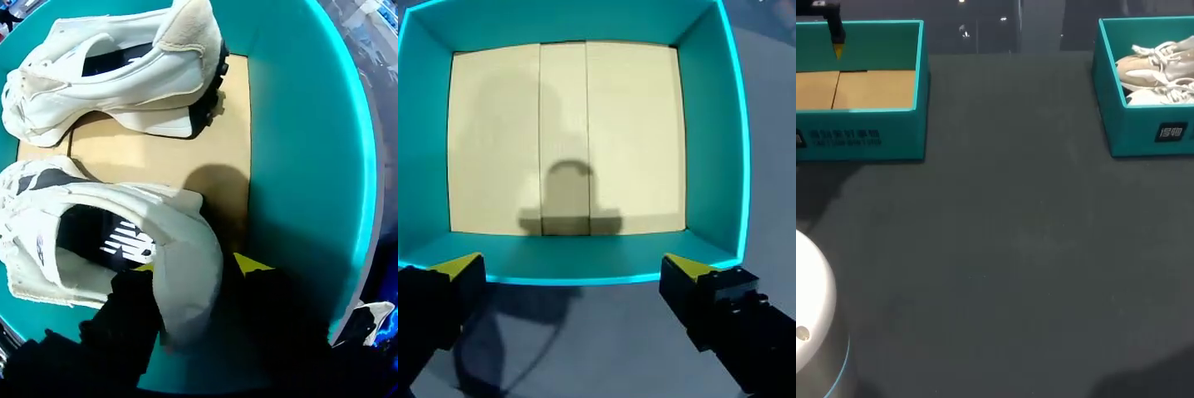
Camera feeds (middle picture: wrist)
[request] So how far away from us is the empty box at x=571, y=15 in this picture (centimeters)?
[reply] 23.4 cm from the camera.
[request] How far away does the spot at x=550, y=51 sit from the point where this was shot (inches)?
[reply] Maybe 11.9 in.
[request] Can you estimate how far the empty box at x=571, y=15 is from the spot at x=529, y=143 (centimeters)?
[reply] Best guess: 18.0 cm.
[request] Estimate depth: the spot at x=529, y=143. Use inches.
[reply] Its depth is about 12.5 in.
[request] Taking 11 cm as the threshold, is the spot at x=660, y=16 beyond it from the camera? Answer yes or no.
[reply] Yes.
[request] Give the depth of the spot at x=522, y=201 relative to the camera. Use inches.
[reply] Its depth is about 12.9 in.
